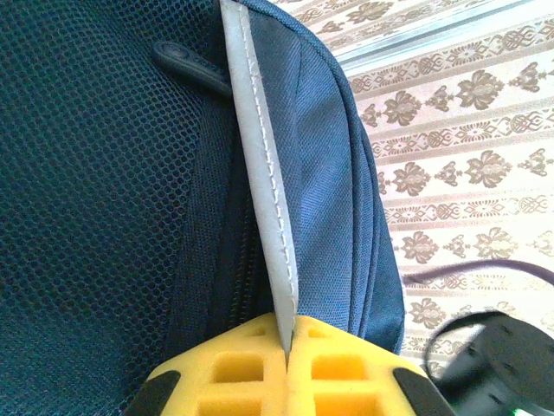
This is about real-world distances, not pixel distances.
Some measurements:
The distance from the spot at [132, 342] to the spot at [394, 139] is 26.9 in.
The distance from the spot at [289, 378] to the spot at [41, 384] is 2.3 in.
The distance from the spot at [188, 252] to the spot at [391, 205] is 26.2 in.
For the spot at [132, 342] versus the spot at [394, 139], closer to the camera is the spot at [132, 342].
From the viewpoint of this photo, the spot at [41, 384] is 3.0 in away.
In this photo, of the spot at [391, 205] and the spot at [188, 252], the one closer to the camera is the spot at [188, 252].
